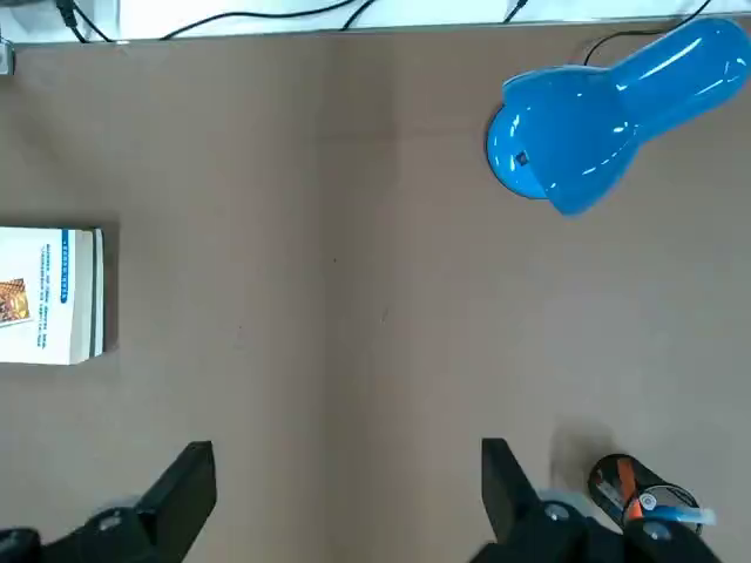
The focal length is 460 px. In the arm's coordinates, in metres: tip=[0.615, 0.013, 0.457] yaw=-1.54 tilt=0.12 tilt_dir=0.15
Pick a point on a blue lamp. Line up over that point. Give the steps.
Blue lamp: at (569, 128)
Where the gripper would land: (376, 324)
Gap right in the image ~ 0.128 m
Gap up in the image ~ 0.152 m
Image right, in the arm's axes = (cos(yaw), sin(yaw)) = (cos(-1.54), sin(-1.54)) = (0.031, -1.000)
Image up, in the arm's axes = (-sin(yaw), cos(yaw)) = (1.000, 0.031)
Move = gap right * image right + gap up * image up = 0.128 * (0.031, -1.000) + 0.152 * (1.000, 0.031) = (0.156, -0.123) m
New position = tip + move = (0.615, 0.013) + (0.156, -0.123) = (0.771, -0.110) m
Length of the move = sqrt(0.156**2 + (-0.123)**2) = 0.199 m
Already lined up (within 0.02 m)? 0.199 >= 0.02, so no
